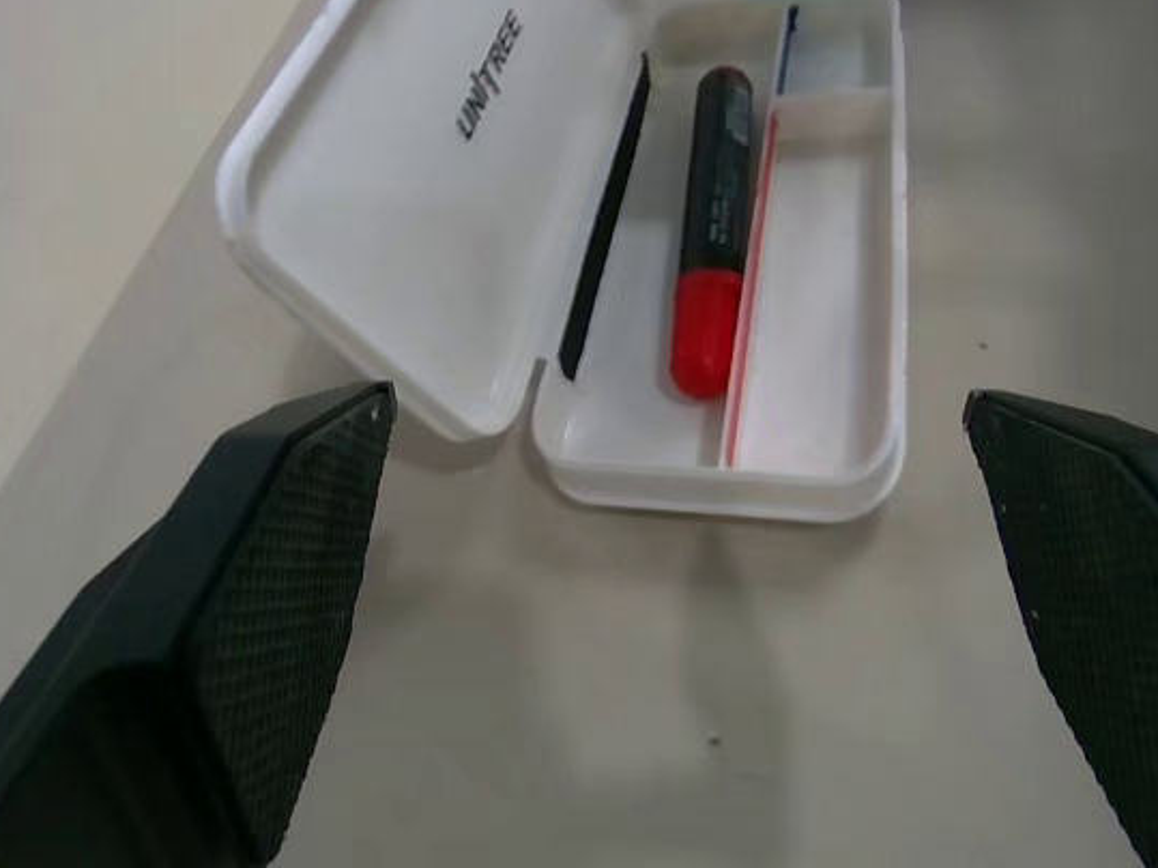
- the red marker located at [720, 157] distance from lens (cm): 25.4
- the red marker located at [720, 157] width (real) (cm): 1.8
